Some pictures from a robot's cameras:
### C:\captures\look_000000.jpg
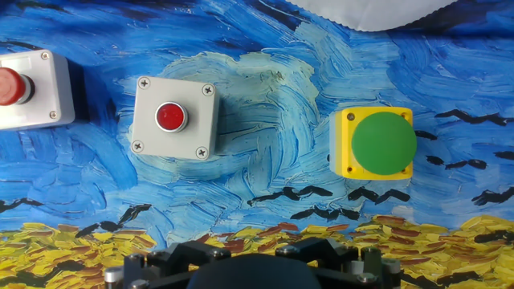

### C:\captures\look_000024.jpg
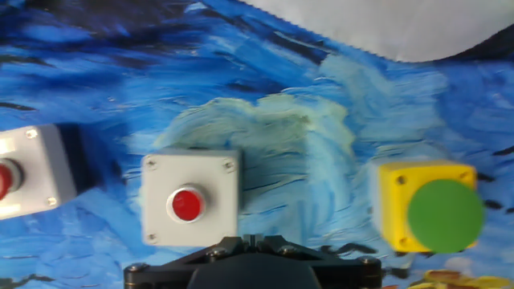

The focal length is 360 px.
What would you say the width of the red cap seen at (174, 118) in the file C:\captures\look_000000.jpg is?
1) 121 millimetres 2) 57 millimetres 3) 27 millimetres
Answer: 3
